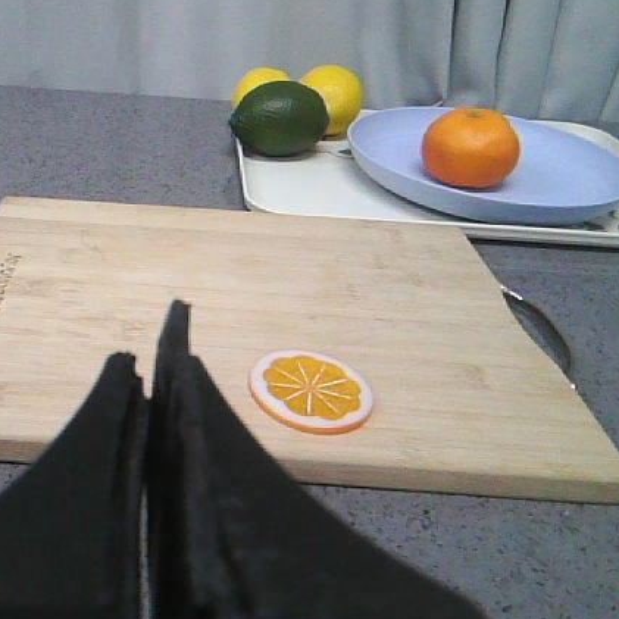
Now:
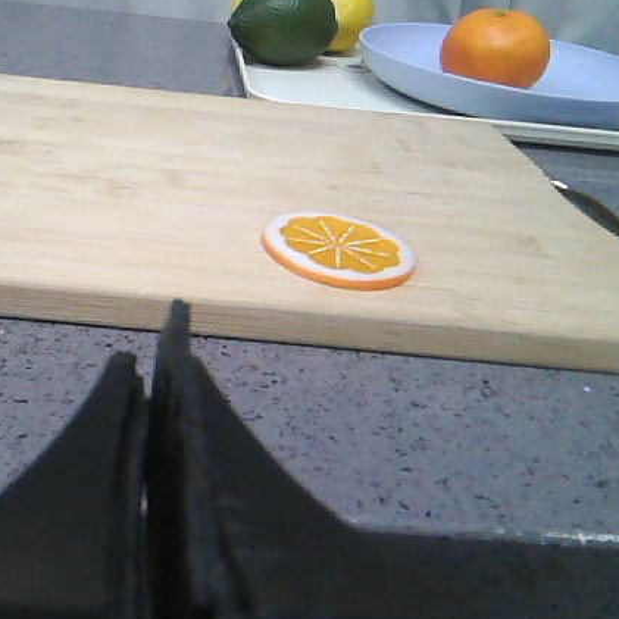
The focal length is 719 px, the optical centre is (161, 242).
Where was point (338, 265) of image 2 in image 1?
[309, 411]
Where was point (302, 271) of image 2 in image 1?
[279, 418]
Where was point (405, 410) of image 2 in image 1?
hidden
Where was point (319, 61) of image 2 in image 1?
[315, 147]
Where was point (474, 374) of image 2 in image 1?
[418, 504]
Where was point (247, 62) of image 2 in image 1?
[248, 157]
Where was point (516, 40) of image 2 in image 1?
[487, 141]
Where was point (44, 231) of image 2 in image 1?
[71, 383]
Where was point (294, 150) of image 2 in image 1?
[282, 274]
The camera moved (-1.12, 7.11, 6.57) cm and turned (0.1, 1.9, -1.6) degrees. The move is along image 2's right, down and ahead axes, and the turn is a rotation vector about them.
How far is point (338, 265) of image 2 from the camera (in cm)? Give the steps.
Same point in image 1: (309, 411)
Lens distortion: small
Without the rotation = (309, 411) rotated by (-0.1, -1.9, 1.6) degrees = (280, 415)
Parallax in y = 415 - 265 = 150 px
Pixels from centre = 415 - 242 = 173 px
Depth = (focal length · move down - pixels from centre · move ahead) / parallax = (719 · 7.11 - 173 · 6.57) / 150 = (5112.09 - 1136.61) / 150 = 3975.48 / 150 = 26.5 cm
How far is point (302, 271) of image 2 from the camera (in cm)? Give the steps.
Same point in image 1: (279, 418)
Lens distortion: small
Without the rotation = (279, 418) rotated by (-0.1, -1.9, 1.6) degrees = (250, 421)
Parallax in y = 421 - 271 = 150 px
Pixels from centre = 421 - 242 = 179 px
Depth = (focal length · move down - pixels from centre · move ahead) / parallax = (719 · 7.11 - 179 · 6.57) / 150 = (5112.09 - 1176.03) / 150 = 3936.06 / 150 = 26.2 cm
